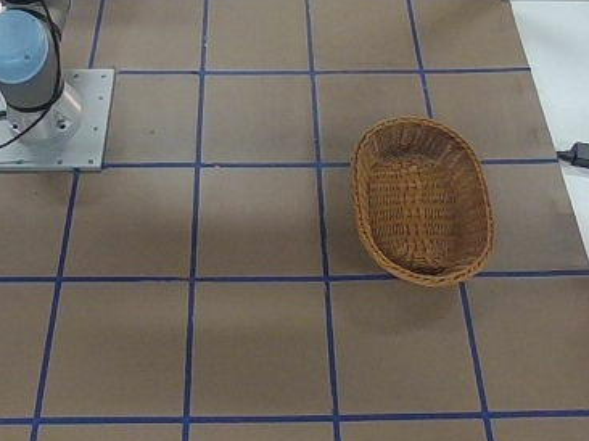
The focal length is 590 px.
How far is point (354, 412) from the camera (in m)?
0.952
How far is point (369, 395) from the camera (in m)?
0.963
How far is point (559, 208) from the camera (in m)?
1.130
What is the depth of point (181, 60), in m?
1.322
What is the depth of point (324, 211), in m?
1.130
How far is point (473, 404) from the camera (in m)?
0.955
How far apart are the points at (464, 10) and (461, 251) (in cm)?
64.6
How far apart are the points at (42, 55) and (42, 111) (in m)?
0.129
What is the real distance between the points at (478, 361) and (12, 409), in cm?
76.9
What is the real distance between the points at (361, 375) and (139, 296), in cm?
40.7
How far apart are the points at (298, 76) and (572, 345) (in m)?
0.740
